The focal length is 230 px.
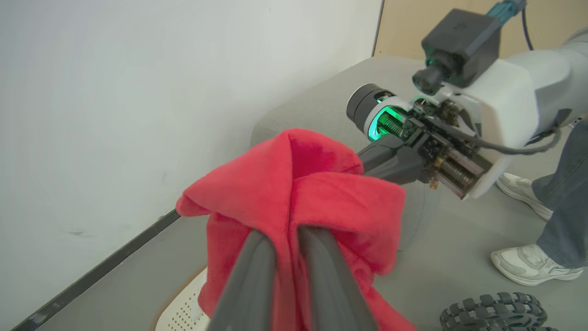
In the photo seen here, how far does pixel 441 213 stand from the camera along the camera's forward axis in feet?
2.595

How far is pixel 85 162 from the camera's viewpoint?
52.2 centimetres

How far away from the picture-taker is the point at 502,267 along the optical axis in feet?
1.965

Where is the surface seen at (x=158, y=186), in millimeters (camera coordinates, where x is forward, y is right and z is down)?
(714, -428, 86)

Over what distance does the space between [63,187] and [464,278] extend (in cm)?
105.8

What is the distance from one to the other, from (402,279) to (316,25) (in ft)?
3.805

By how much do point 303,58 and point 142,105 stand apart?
0.813 metres

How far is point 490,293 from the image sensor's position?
1.886 feet

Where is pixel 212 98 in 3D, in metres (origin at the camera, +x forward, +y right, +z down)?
(0.770, -0.275, -0.212)

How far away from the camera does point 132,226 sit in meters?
0.680

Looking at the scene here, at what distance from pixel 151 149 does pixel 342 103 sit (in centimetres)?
58.9

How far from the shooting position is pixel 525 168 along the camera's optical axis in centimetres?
93.4

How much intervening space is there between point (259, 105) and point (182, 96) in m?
0.372

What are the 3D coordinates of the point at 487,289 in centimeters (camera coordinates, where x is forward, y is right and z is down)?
(58.3, 53.2, 35.4)

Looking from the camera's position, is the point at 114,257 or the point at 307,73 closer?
the point at 114,257

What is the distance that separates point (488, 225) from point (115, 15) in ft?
4.004

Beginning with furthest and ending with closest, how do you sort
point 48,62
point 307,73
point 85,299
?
point 307,73, point 85,299, point 48,62

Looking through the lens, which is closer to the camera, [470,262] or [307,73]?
[470,262]

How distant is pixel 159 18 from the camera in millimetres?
546

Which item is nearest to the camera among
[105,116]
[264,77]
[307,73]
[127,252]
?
[105,116]

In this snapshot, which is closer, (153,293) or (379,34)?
(153,293)

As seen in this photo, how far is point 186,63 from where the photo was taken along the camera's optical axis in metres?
0.646

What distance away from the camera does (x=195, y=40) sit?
64.1cm
